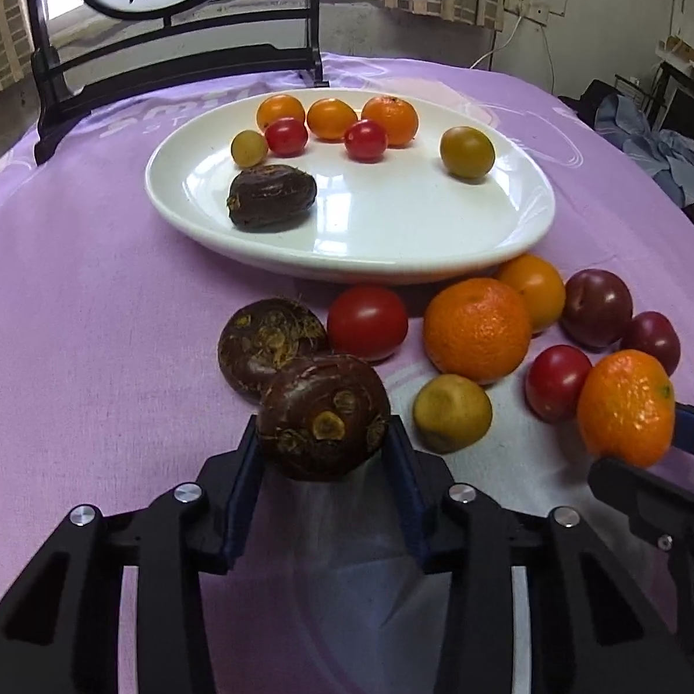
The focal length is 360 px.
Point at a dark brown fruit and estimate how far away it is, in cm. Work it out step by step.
Location: (324, 415)
Edge pixels: (258, 417), (389, 417)
Size in the image = 389 - 258 = 131 px
Actual size: about 3.9 cm
Distance = focal length * actual size / size in the image = 360 * 3.9 / 131 = 10.7 cm
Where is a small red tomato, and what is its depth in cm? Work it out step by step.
Location: (369, 321)
Edge pixels: (329, 311), (406, 332)
Size in the image = sqrt((406 - 329)^2 + (332 - 311)^2) = 80 px
Actual size: about 3.0 cm
Distance = focal length * actual size / size in the image = 360 * 3.0 / 80 = 13.5 cm
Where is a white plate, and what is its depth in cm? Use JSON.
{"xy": [395, 218], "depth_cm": 19.1}
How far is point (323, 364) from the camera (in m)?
0.10
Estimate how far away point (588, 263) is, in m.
0.19
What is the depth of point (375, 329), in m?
0.13
